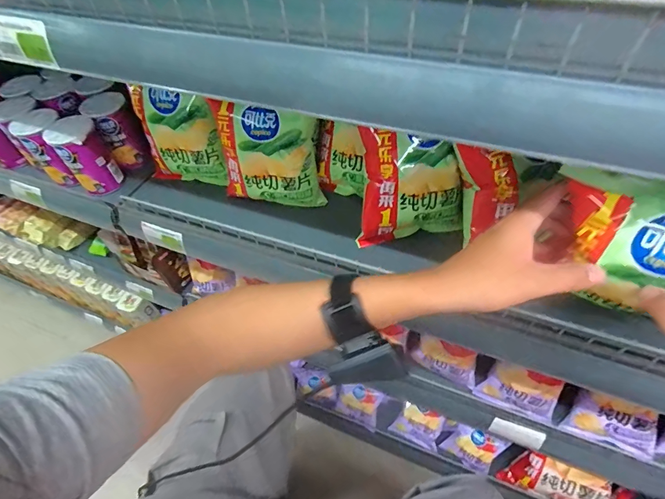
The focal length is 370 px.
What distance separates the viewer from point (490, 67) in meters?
0.230

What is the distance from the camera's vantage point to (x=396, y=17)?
9.11 inches

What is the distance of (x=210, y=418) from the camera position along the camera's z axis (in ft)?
1.977

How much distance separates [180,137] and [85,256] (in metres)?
0.577

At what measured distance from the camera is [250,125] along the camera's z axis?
47.0 centimetres

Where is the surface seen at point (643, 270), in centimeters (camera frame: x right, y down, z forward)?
(23.8, 1.6, 28.4)

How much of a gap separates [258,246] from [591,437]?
616mm

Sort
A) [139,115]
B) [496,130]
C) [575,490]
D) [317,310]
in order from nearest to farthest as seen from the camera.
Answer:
[496,130] → [317,310] → [139,115] → [575,490]

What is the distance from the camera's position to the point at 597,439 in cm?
59.8

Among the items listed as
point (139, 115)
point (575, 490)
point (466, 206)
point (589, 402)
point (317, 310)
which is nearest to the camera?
point (317, 310)

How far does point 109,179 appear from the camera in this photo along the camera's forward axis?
24.65 inches

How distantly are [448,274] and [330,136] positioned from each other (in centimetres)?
30.5

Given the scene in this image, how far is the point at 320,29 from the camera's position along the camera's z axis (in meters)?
0.255

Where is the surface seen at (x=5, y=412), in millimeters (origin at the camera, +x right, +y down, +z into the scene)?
(-195, 97, 221)

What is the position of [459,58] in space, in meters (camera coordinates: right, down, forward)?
(0.080, -0.120, 0.233)

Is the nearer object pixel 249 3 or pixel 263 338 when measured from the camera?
pixel 249 3

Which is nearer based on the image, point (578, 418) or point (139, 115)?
point (139, 115)

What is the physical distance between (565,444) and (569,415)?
5.0cm

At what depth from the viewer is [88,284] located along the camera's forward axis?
41.13 inches

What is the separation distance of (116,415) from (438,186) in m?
0.403

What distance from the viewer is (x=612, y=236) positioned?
28.4 centimetres

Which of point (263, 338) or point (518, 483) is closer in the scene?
point (263, 338)

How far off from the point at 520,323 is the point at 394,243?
0.191m
